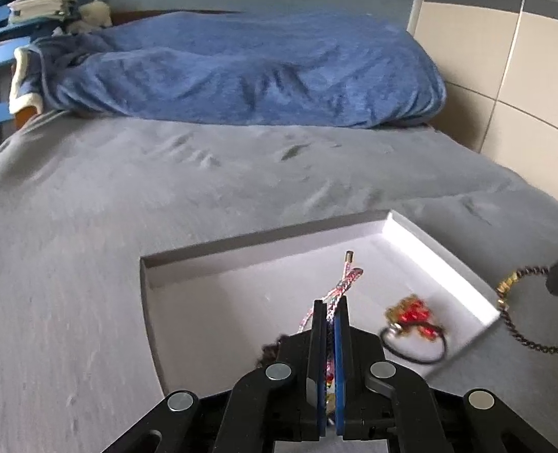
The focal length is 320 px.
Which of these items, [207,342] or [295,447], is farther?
[207,342]

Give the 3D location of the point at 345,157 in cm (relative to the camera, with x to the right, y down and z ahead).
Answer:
(13.8, -14.5, 64.1)

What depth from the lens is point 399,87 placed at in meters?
0.871

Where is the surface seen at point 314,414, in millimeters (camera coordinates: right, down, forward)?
(7, 46, 67)

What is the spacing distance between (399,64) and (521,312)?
2.895 feet

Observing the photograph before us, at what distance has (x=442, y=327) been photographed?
259 millimetres

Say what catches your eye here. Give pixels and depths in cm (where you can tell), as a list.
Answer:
- pink woven cord bracelet (344,286)
- tray (439,252): 31.8 cm

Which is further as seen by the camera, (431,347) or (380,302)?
(380,302)

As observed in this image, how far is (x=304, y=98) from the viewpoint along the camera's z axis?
881 mm

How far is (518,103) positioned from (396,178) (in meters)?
1.110

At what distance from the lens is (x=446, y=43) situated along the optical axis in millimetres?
1429

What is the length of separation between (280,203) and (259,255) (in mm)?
143

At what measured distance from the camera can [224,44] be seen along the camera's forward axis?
0.909m

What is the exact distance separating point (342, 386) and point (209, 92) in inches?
34.17

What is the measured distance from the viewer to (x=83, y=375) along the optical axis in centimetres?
19.1

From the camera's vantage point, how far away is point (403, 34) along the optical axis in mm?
962

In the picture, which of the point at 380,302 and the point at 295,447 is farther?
the point at 380,302

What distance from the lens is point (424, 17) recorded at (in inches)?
61.05
